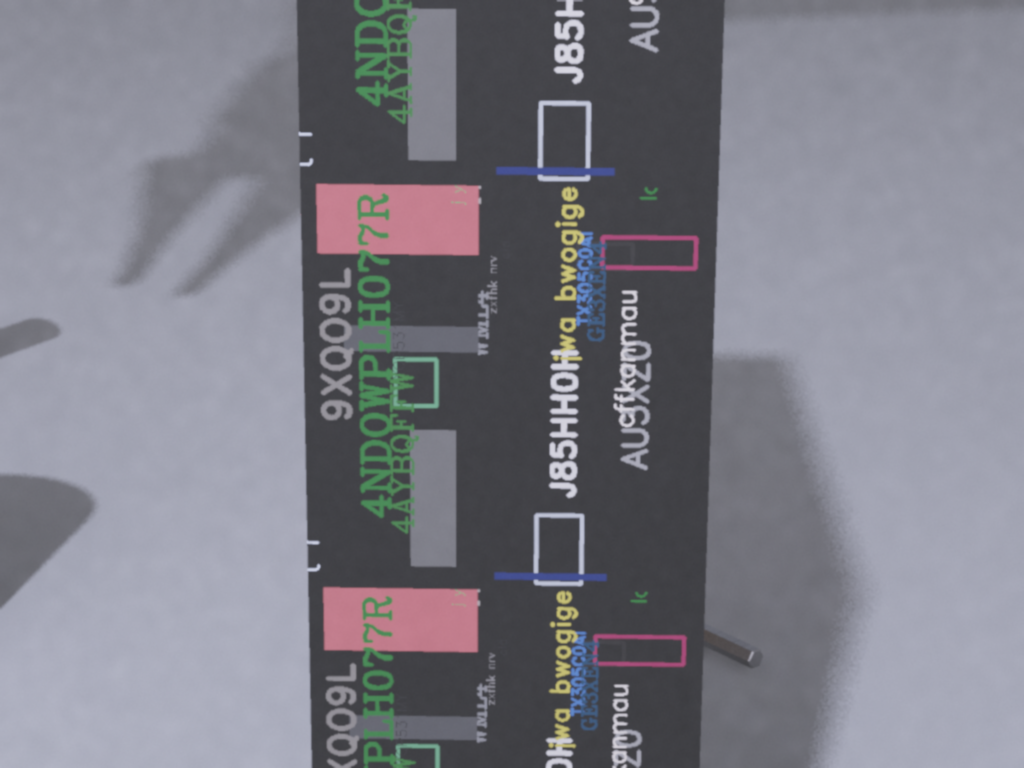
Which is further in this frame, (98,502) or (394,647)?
(98,502)

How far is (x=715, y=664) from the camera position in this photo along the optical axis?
63.0 cm

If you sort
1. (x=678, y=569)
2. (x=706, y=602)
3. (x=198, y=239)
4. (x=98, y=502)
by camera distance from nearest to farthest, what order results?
(x=678, y=569), (x=706, y=602), (x=98, y=502), (x=198, y=239)

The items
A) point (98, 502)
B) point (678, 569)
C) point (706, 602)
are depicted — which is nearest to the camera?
point (678, 569)

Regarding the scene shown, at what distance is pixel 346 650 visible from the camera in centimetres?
33.2

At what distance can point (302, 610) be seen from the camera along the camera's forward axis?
0.66m

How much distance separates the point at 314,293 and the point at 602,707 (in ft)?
0.23

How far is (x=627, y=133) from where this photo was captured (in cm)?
31.0

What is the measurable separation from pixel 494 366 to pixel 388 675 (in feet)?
0.16

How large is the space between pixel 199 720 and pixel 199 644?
0.05 meters

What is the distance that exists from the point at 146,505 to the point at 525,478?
43.8cm

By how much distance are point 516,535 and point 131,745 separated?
11.01 inches

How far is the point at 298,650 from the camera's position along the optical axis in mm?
637

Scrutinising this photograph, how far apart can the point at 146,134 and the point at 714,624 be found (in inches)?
29.28

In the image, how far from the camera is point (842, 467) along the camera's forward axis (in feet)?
2.57

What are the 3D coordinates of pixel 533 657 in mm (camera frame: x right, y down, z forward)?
(3, 38, 331)

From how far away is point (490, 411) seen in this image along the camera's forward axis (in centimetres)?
32.1

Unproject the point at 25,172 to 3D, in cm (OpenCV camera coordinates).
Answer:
(-25.0, -10.9, 122.3)

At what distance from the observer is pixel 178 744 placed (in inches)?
22.90

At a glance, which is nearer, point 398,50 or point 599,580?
point 398,50

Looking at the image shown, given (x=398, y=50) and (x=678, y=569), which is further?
(x=678, y=569)

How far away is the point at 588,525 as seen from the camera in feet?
1.07

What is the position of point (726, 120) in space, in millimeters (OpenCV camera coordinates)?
(124, -152, 1375)
